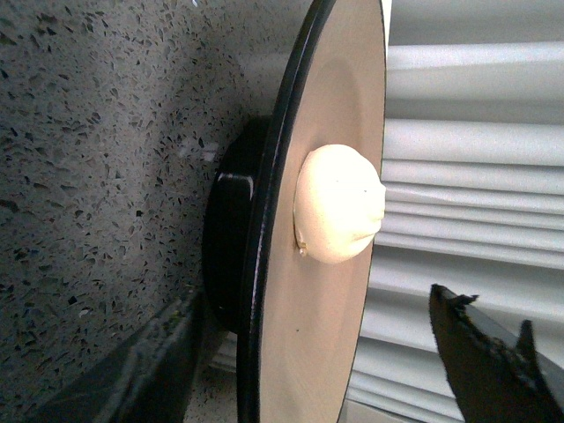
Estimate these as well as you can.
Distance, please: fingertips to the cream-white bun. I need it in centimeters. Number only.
5.7
